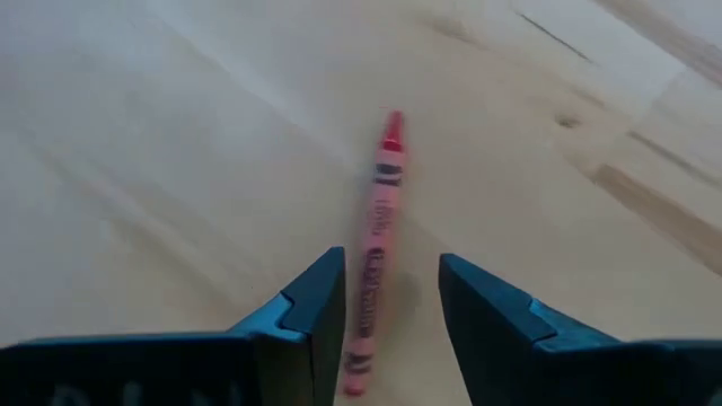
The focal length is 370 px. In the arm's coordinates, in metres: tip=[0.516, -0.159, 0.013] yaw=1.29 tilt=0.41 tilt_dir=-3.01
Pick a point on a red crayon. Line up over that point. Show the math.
Red crayon: pixel (375, 241)
Spot straight below the gripper: (406, 259)
Offset right in the picture ≈ -0.010 m
Offset up in the picture ≈ 0.005 m
Picture right, in the arm's axes = (cos(yaw), sin(yaw)) = (cos(1.29), sin(1.29)) = (0.277, 0.961)
Picture up, in the arm's axes = (-sin(yaw), cos(yaw)) = (-0.961, 0.277)
Move = offset right * picture right + offset up * picture up = -0.010 * (0.277, 0.961) + 0.005 * (-0.961, 0.277) = (-0.008, -0.008) m
Goal = tip + move = (0.516, -0.159) + (-0.008, -0.008) = (0.508, -0.167) m
Distance to move = sqrt((-0.008)^2 + (-0.008)^2) = 0.011 m
Already lined up (within 0.02 m)? 0.011 < 0.02, so yes
